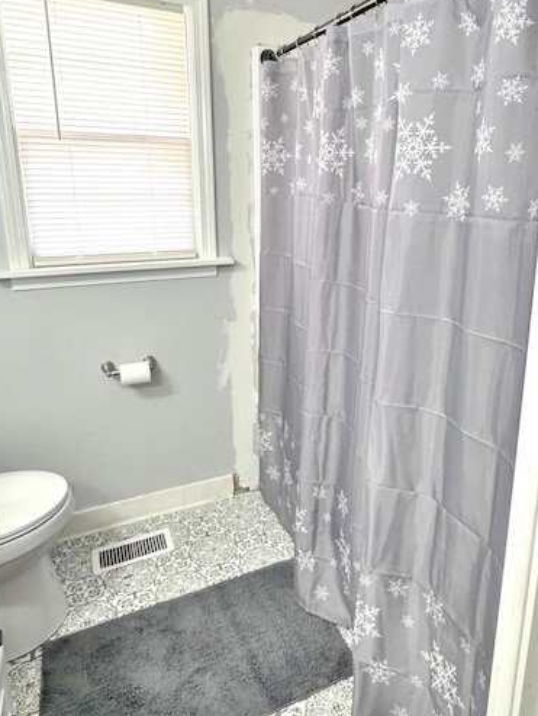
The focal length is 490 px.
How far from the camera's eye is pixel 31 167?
5.83ft

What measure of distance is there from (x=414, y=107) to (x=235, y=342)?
1.42 m

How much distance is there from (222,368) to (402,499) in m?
1.21

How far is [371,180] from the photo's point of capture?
1.21 metres

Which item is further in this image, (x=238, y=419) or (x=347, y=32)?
(x=238, y=419)

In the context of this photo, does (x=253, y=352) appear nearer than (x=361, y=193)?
No

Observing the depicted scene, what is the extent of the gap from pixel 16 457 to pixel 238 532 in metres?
0.92

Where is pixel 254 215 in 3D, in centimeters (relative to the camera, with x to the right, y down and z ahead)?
(-5, -62, 205)

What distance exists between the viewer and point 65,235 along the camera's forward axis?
1890 mm

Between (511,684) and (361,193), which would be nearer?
(511,684)

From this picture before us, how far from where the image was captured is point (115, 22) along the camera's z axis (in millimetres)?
1707

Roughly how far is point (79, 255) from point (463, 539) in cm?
162

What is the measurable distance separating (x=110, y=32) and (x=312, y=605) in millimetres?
2148

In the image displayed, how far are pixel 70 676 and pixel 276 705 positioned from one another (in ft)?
2.04

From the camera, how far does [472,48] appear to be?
862 millimetres

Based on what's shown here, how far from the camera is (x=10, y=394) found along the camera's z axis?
199 cm

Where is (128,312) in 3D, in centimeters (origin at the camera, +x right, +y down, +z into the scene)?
(-55, -20, 204)

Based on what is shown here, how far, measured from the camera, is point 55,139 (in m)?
1.77

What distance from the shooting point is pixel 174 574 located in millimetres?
2044

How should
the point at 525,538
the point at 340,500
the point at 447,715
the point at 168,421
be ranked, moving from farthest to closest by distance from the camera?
the point at 168,421 → the point at 340,500 → the point at 447,715 → the point at 525,538

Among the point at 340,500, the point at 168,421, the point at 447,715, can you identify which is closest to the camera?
the point at 447,715

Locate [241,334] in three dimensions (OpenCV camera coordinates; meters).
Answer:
(-0.11, -0.12, 2.22)

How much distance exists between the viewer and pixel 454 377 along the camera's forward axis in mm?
1040
